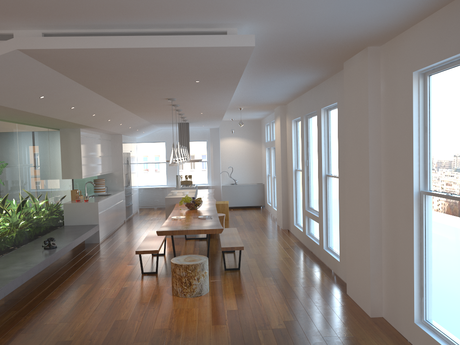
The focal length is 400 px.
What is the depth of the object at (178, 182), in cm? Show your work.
Edge pixels: (178, 174), (178, 189)
Physical span ≈ 35.7 cm
Apparent span = 189 - 174 = 15 px
Depth = focal length * physical span / apparent span = 400 * 35.7 / 15 = 952.0 cm
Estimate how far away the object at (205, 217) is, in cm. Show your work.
Edge pixels: (198, 217), (212, 217)
Physical span ≈ 21.8 cm
Apparent span = 212 - 198 = 14 px
Depth = focal length * physical span / apparent span = 400 * 21.8 / 14 = 622.9 cm
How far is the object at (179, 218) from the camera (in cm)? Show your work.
Edge pixels: (171, 217), (185, 217)
Physical span ≈ 22.2 cm
Apparent span = 185 - 171 = 14 px
Depth = focal length * physical span / apparent span = 400 * 22.2 / 14 = 634.3 cm
